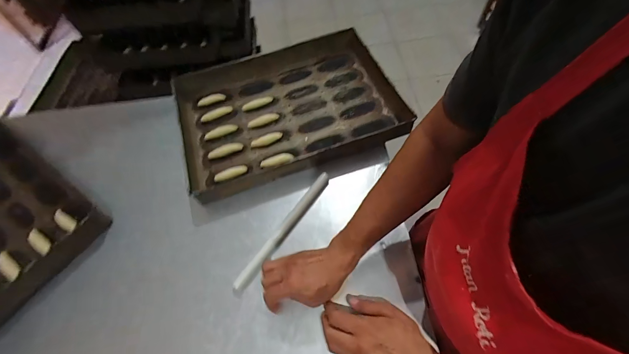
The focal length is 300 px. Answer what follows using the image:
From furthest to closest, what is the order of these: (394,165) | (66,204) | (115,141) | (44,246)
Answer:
(115,141) > (66,204) > (44,246) > (394,165)

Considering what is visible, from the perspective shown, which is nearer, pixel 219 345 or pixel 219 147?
pixel 219 345

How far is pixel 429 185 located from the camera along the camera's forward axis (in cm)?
44.5

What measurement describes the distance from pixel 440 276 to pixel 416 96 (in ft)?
6.39

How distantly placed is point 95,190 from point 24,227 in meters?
0.18

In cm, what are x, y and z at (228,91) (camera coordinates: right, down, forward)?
(-22.6, -22.5, 78.1)

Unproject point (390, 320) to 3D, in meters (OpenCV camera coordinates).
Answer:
(0.109, 0.206, 0.426)

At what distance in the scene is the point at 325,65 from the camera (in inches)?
32.38

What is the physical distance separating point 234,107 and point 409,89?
5.460 feet

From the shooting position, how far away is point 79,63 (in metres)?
1.26

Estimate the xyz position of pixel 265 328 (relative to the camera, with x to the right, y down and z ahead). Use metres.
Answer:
(-0.081, 0.253, 0.496)

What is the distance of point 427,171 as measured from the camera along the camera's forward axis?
43.8 centimetres

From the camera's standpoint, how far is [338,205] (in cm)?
62.9

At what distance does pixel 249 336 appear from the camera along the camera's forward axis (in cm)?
49.2

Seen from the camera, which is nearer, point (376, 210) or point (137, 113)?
point (376, 210)

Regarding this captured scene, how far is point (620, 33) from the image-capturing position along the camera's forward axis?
163mm

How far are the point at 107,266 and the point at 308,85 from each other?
0.61 meters

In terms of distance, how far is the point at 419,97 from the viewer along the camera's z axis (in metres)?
1.99

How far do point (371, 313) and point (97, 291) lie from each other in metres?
0.50

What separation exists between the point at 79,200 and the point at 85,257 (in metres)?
0.14

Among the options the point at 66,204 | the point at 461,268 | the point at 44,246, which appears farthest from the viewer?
the point at 66,204

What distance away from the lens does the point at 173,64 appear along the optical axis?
932 mm
